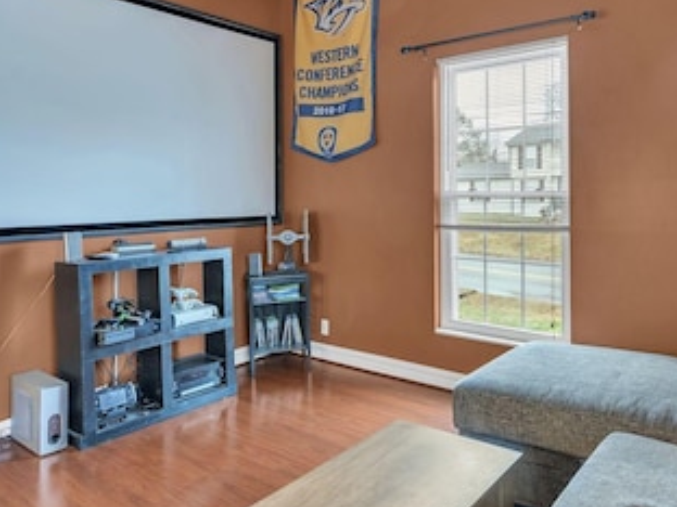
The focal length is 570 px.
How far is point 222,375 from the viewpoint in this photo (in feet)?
12.8

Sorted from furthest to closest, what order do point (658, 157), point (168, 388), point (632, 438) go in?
point (168, 388), point (658, 157), point (632, 438)

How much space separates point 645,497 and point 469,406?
924 millimetres

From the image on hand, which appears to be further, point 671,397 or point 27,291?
point 27,291

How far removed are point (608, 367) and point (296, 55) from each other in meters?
3.22

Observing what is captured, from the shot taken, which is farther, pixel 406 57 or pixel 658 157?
pixel 406 57

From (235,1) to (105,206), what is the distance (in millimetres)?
1821

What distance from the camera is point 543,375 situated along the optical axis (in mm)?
2505

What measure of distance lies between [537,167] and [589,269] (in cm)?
69

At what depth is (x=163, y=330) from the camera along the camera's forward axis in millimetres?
3505

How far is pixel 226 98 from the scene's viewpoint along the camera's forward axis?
4163 millimetres

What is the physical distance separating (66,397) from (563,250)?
9.44 ft

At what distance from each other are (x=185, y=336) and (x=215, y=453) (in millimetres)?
888

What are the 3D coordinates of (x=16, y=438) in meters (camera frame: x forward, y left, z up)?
(3.26, 1.70, -0.96)

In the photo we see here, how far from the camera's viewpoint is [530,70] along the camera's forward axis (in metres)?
3.38

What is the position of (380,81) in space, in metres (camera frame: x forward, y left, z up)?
(3.94, -0.31, 1.24)

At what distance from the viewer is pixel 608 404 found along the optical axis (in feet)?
7.23

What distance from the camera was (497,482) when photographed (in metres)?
1.77

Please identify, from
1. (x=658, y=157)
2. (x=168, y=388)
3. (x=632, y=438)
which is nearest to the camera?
(x=632, y=438)

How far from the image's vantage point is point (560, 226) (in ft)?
10.9

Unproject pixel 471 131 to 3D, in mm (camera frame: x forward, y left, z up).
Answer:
(3674, -898, 826)

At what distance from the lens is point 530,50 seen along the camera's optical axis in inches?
131
